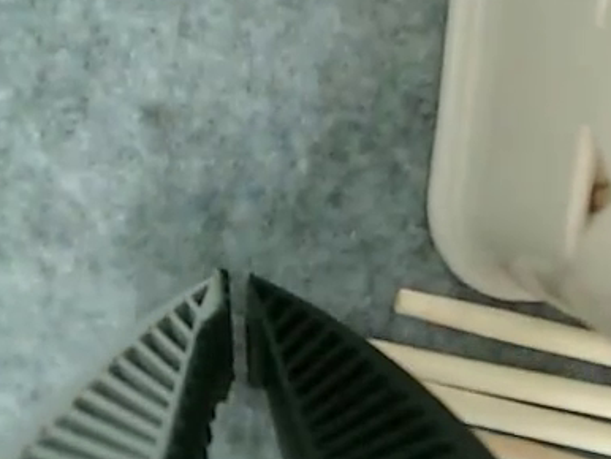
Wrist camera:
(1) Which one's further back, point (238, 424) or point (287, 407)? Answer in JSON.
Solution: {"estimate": "point (238, 424)"}
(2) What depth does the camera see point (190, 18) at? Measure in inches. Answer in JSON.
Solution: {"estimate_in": 5.1}
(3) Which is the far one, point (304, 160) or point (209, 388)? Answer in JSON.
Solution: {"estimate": "point (304, 160)"}
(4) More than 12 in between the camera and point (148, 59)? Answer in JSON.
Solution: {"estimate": false}
